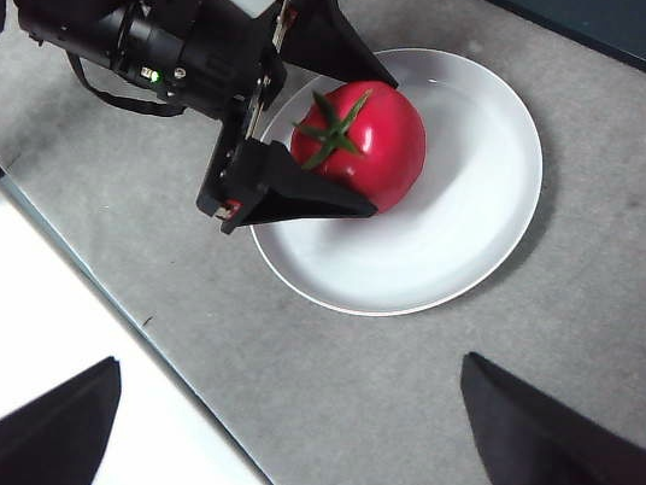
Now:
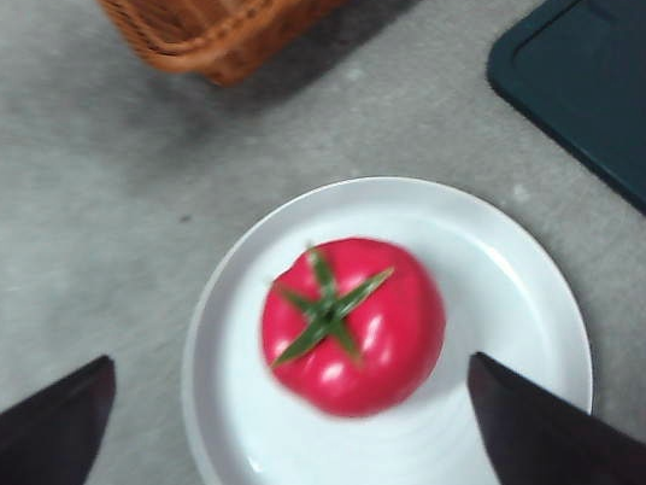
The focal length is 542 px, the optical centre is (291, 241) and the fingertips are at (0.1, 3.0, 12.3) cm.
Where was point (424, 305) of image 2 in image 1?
[402, 114]
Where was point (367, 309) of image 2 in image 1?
[359, 123]
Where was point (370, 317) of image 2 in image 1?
[363, 128]
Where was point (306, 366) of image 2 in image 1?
[326, 167]
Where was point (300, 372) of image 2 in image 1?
[323, 171]
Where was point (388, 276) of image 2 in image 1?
[372, 98]
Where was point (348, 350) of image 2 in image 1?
[352, 153]
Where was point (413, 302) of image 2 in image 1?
[392, 111]
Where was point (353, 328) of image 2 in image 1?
[353, 138]
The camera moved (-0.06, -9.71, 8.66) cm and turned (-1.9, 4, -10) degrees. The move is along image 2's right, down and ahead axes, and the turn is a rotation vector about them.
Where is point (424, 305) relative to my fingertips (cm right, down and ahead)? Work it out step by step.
Same point in image 1: (402, 114)
Lens distortion: small
Corrected for the turn = (402, 114) rotated by (1.9, -4, 10) degrees = (386, 115)
Parallax in y = 115 - 305 = -190 px
Pixels from centre = 115 - 241 = -126 px
Depth = (focal length * move down - pixels from centre * move ahead) / parallax = (542 * (-9.71) - (-126) * 8.66) / (-190) = (-5262.82 - (-1091.16)) / (-190) = -4171.66 / (-190) = 22.0 cm
Right of the camera = (x - centre x) * depth / focal length = (424 - 291) * 22.0 / 542 = 5.4 cm
Down from the camera = (y - centre y) * depth / focal length = (305 - 241) * 22.0 / 542 = 2.6 cm
Offset = (right, down, depth) - fingertips = (5.4, 2.6, 22.0) - (0.1, 3.0, 12.3) = (5.3, -0.4, 9.7) cm
Would the fingertips close on that exact spot? no
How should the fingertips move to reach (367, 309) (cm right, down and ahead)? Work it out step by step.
Same point in image 1: (359, 123)
Lens distortion: small
Corrected for the turn = (359, 123) rotated by (1.9, -4, 10) degrees = (342, 115)
Parallax in y = 115 - 309 = -194 px
Pixels from centre = 115 - 241 = -126 px
Depth = (focal length * move down - pixels from centre * move ahead) / parallax = (542 * (-9.71) - (-126) * 8.66) / (-194) = (-5262.82 - (-1091.16)) / (-194) = -4171.66 / (-194) = 21.5 cm
Right of the camera = (x - centre x) * depth / focal length = (367 - 291) * 21.5 / 542 = 3.0 cm
Down from the camera = (y - centre y) * depth / focal length = (309 - 241) * 21.5 / 542 = 2.7 cm
Offset = (right, down, depth) - fingertips = (3.0, 2.7, 21.5) - (0.1, 3.0, 12.3) = (2.9, -0.3, 9.2) cm
Would the fingertips close on that exact spot? no
